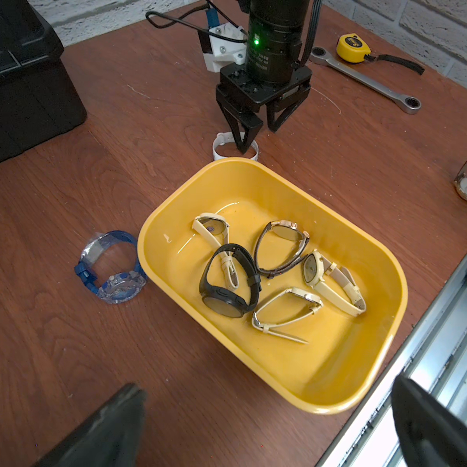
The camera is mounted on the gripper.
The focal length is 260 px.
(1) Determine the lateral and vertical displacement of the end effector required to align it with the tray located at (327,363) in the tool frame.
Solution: 5.7 cm right, 13.8 cm down
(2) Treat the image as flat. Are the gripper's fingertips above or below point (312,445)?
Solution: above
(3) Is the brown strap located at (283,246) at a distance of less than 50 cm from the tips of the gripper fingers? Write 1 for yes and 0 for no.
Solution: 1
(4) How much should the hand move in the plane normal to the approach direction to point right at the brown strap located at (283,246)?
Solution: 1.4 cm right, 6.4 cm down
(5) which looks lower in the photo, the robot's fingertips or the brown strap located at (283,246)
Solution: the robot's fingertips
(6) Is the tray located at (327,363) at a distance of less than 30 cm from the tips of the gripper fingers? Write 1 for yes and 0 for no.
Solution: 1
